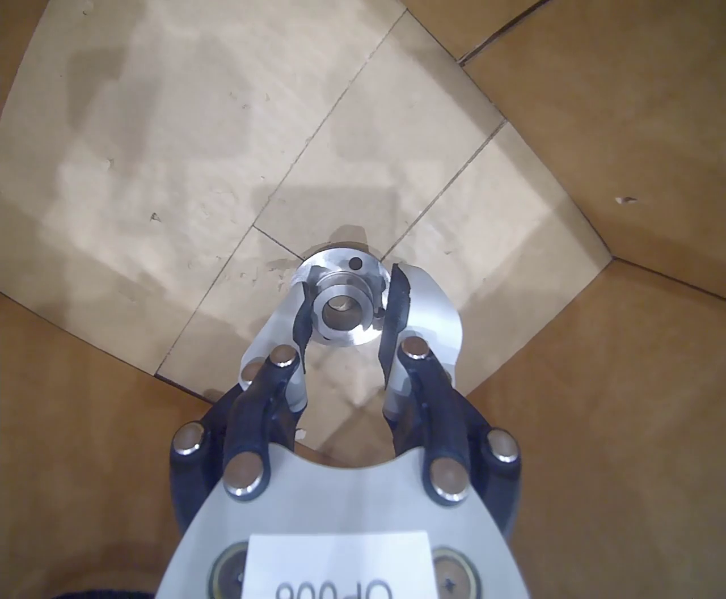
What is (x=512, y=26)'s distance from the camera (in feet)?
0.249

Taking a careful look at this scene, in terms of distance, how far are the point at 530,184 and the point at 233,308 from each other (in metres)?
0.164

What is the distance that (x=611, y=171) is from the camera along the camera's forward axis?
0.097 m

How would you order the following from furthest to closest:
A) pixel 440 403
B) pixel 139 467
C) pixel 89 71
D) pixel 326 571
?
pixel 139 467 → pixel 89 71 → pixel 440 403 → pixel 326 571

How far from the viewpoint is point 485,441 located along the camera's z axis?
67 mm

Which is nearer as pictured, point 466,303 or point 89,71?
point 89,71

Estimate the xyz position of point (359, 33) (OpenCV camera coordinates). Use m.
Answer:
(0.002, -0.100, 0.101)

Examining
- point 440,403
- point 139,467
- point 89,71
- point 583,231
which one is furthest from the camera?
point 583,231

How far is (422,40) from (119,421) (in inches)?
8.63

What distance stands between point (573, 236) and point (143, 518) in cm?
24.8

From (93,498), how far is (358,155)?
7.01 inches

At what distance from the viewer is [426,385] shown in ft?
0.253

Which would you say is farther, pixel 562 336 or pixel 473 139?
pixel 562 336

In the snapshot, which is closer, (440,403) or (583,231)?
(440,403)

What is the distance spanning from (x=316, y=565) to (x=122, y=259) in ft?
0.484

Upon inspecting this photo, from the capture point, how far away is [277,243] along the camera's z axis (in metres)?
0.132

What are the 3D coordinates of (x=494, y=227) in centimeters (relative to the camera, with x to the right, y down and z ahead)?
(7.2, -3.2, 13.9)

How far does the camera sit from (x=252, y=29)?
9.7cm

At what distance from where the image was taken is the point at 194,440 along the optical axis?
0.066 m

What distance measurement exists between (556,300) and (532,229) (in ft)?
0.172

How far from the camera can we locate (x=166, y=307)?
139mm

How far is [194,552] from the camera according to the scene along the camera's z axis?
0.045 m

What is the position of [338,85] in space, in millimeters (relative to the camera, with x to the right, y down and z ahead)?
(-7, -83, 108)
